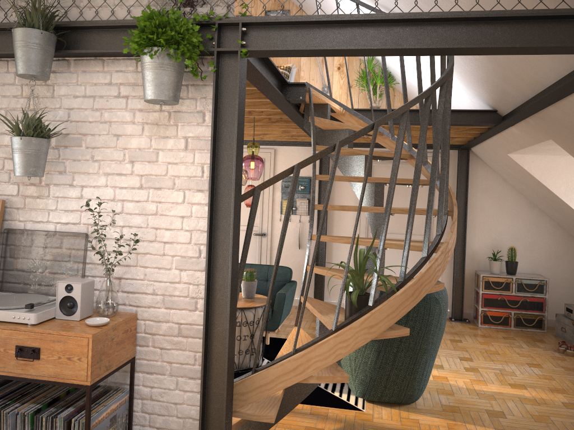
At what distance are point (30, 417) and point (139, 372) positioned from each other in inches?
21.7

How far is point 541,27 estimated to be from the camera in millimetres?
2303

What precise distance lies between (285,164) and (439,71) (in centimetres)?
301

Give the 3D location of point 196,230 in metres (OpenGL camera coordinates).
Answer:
(-0.48, -0.20, -2.64)

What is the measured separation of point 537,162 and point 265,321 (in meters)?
4.21

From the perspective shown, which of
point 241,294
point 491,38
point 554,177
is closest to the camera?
point 491,38

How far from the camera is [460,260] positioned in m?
6.83

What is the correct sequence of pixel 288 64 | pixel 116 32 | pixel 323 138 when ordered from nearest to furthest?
pixel 116 32
pixel 323 138
pixel 288 64

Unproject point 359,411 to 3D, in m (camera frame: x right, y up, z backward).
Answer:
(0.55, -1.66, -3.79)

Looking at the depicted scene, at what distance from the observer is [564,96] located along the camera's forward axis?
3.25m

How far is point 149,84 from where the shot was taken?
2414 millimetres

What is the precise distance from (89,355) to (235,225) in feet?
2.94

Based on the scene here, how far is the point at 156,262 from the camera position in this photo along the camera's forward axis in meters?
2.68

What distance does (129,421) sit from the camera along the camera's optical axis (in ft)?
8.68

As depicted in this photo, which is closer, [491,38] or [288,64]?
[491,38]

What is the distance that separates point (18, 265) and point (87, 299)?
1.96 feet

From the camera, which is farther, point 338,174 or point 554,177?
point 338,174

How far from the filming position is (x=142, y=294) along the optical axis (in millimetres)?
2694

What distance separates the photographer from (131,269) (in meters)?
2.70

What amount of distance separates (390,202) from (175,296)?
1.30 m

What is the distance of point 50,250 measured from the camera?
9.10 ft

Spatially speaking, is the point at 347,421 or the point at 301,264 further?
the point at 301,264

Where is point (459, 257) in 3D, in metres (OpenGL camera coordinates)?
(2.37, -0.87, -6.84)
